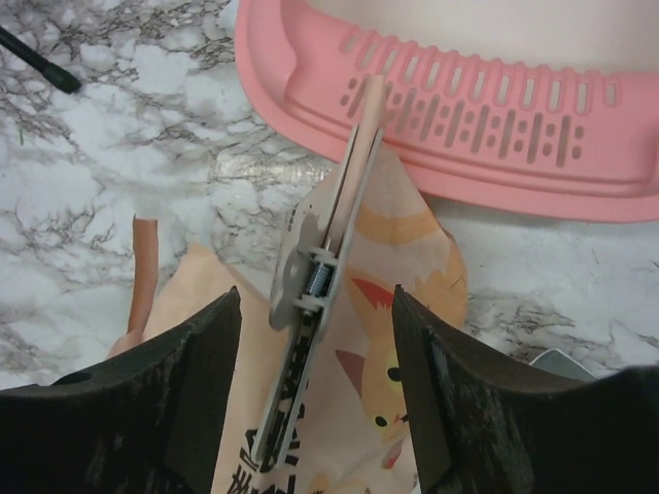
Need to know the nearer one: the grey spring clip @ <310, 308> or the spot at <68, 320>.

grey spring clip @ <310, 308>

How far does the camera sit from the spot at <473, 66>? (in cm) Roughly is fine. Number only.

21

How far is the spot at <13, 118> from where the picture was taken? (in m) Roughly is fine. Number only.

0.39

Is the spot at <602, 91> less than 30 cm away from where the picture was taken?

yes

